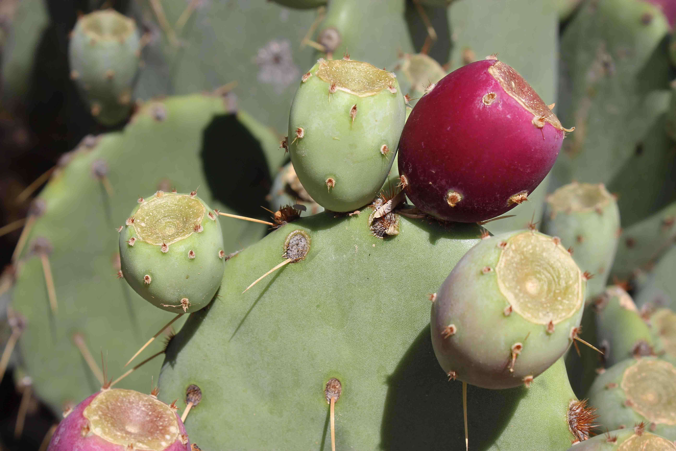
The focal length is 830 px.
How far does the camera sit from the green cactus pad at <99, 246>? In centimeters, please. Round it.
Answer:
47
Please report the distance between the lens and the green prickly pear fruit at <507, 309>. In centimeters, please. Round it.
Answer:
25
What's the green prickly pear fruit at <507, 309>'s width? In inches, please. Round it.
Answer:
2
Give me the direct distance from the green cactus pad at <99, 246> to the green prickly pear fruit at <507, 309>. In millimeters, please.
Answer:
292
